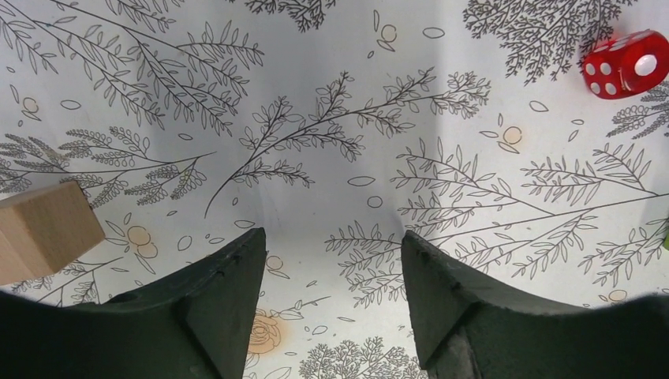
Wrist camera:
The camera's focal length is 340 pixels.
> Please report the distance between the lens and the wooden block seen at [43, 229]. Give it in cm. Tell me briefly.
Maybe 12.9 cm.
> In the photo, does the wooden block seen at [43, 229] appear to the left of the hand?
Yes
